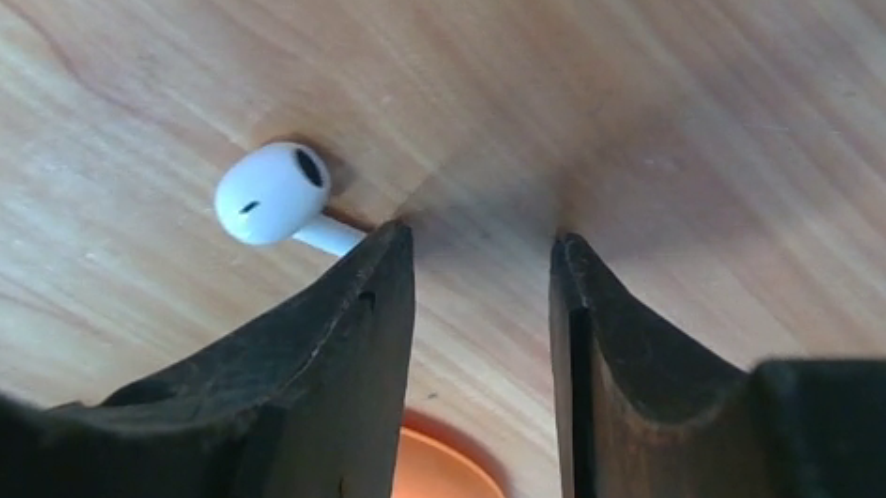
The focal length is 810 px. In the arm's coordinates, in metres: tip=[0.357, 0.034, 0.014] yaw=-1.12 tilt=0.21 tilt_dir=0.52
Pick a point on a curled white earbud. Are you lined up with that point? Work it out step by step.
Curled white earbud: pixel (271, 192)
Going straight down, the gripper lands at: (478, 239)
Error right in the picture ~ -0.033 m
Error up in the picture ~ 0.019 m
Picture right, in the arm's axes = (cos(yaw), sin(yaw)) = (cos(-1.12), sin(-1.12)) = (0.436, -0.900)
Picture up, in the arm's axes = (-sin(yaw), cos(yaw)) = (0.900, 0.436)
Move = error right * picture right + error up * picture up = -0.033 * (0.436, -0.900) + 0.019 * (0.900, 0.436) = (0.003, 0.038) m
New position = tip + move = (0.357, 0.034) + (0.003, 0.038) = (0.360, 0.072) m
Distance to move = sqrt(0.003**2 + 0.038**2) = 0.038 m
Lined up (within 0.02 m)? 0.038 >= 0.02, so no
